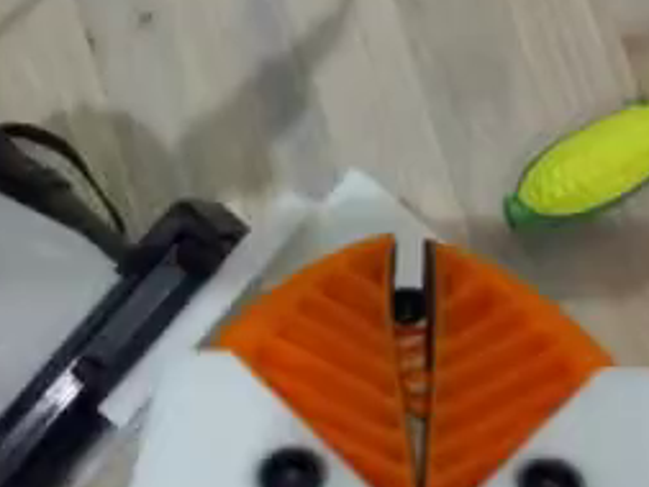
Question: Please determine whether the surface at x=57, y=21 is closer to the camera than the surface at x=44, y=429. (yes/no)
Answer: No.

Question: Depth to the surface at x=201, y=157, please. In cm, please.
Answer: 42.9 cm.

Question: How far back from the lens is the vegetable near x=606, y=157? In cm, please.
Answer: 38.0 cm.

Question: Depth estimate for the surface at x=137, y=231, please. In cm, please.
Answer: 43.2 cm.

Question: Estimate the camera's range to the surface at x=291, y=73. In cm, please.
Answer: 42.5 cm.

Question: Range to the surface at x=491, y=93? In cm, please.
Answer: 41.5 cm.

